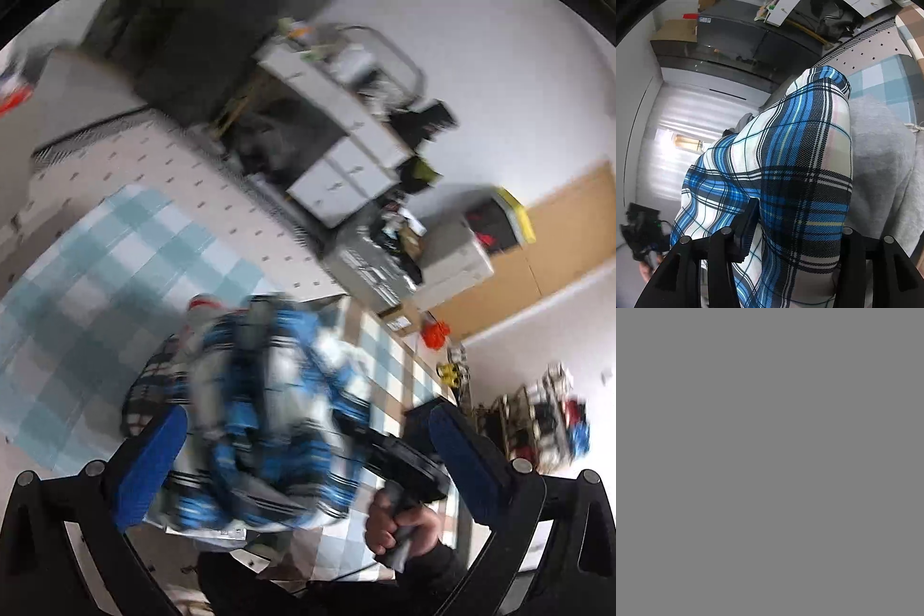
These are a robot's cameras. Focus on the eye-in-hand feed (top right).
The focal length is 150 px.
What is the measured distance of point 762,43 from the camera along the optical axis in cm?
119.2

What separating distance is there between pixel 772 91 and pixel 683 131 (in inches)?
71.96

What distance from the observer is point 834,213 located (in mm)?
64

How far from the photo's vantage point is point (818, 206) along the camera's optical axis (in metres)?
0.064

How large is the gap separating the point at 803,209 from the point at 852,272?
0.131ft

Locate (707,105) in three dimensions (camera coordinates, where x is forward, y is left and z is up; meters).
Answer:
(2.665, 1.273, 0.995)

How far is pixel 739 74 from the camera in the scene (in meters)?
1.930

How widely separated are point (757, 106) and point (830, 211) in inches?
118.54

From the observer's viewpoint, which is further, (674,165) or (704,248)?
(674,165)

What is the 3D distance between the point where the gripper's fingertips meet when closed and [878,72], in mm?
386

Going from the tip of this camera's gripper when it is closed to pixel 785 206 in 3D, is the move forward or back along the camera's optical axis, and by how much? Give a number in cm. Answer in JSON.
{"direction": "back", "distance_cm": 5.4}

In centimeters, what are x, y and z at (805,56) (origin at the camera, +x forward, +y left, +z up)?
(127.3, -34.1, 105.4)

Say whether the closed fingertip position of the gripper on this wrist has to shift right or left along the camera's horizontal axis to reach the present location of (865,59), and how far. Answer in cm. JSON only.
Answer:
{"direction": "right", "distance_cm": 60.2}

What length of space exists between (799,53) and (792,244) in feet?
5.425

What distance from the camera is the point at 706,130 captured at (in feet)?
8.788

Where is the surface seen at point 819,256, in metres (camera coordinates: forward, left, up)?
(0.056, -0.023, -0.051)

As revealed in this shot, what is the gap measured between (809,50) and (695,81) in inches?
78.32

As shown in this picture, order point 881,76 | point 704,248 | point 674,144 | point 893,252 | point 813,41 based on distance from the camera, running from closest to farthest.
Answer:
point 893,252, point 704,248, point 881,76, point 813,41, point 674,144

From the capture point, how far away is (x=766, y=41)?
45.73 inches

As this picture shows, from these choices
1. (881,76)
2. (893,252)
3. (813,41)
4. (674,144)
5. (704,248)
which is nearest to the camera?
(893,252)

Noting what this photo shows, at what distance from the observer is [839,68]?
3.069 feet

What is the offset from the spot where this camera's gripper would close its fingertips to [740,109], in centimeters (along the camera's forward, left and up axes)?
(276.4, 64.2, 96.7)

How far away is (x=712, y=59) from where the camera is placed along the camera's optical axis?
5.295 ft

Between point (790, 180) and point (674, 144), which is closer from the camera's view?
point (790, 180)

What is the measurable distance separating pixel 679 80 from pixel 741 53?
1520 mm

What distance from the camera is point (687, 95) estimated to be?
2489 millimetres
